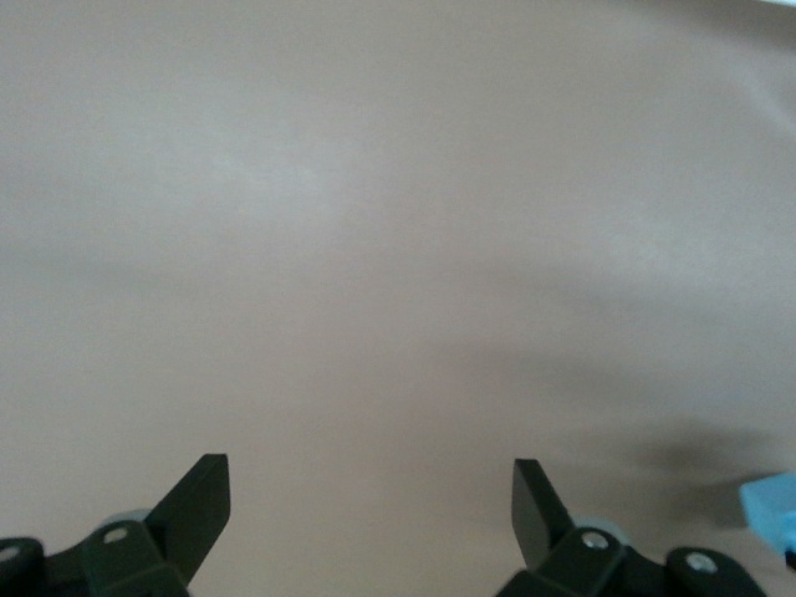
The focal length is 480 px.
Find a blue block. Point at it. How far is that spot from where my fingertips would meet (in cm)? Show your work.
Where the fingertips would meet: pixel (371, 486), depth ~ 16.4 cm
Blue block: pixel (766, 498), depth ~ 54.0 cm
Ahead = object depth - fingertip depth = 54.0 - 16.4 = 37.6 cm
Right of the fingertips ~ 42.2 cm
Down from the fingertips ~ 15.7 cm
Straight-line distance = sqrt(ahead**2 + right**2 + down**2) = sqrt(37.6**2 + 42.2**2 + 15.7**2) = 58.7 cm
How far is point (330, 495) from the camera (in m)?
0.582
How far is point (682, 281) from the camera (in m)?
0.534
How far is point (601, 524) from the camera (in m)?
0.575
